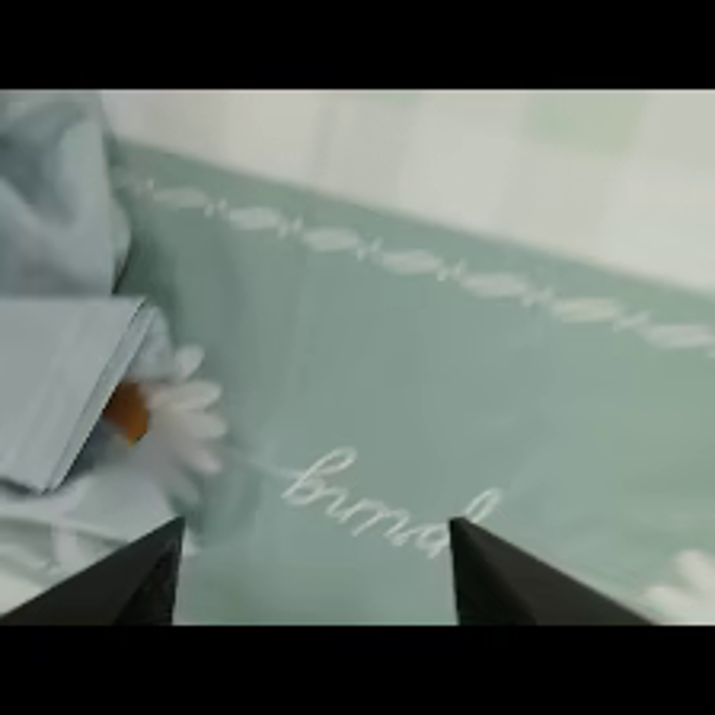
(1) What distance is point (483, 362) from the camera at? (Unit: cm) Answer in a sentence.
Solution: As far as I can tell, point (483, 362) is 31.2 centimetres from the camera.
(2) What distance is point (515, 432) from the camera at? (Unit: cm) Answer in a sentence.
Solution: As far as I can tell, point (515, 432) is 31.5 centimetres from the camera.
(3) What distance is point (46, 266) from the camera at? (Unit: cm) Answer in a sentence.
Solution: As far as I can tell, point (46, 266) is 35.7 centimetres from the camera.
